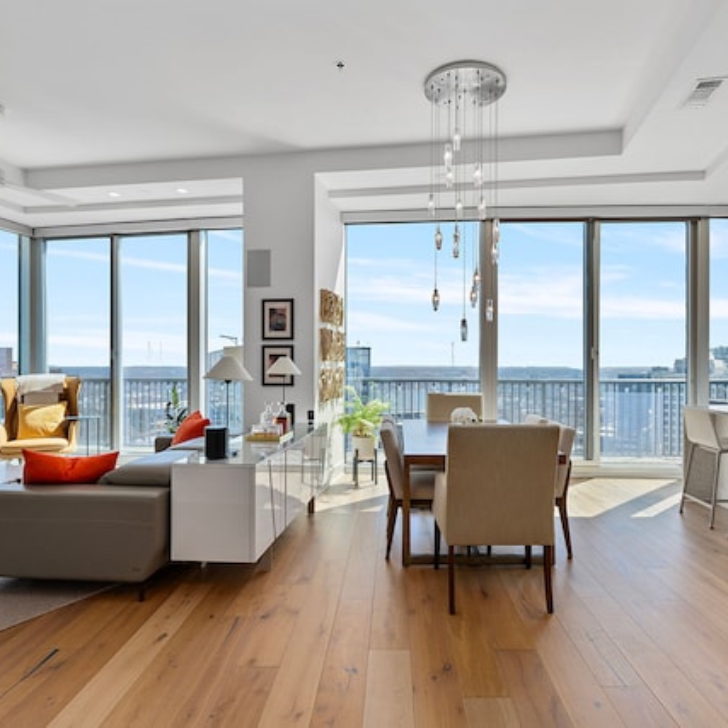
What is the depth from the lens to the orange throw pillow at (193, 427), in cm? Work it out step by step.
Edge pixels: (204, 414), (172, 446)
Real span across the view ≈ 35.4 cm
Apparent span = sqrt((204 - 172)^2 + (446 - 414)^2) = 45 px
Focal length ≈ 530 px
Depth = focal length * real span / apparent span = 530 * 35.4 / 45 = 416.9 cm
